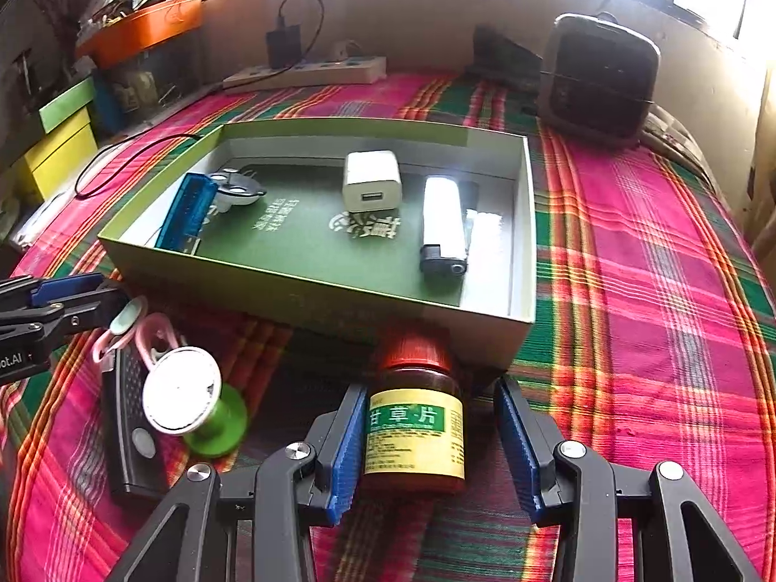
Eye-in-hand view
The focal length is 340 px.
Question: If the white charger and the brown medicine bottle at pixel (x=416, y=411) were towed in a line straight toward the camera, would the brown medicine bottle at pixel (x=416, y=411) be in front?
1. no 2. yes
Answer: 2. yes

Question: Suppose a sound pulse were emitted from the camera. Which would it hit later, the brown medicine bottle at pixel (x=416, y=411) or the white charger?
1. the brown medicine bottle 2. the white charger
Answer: 2. the white charger

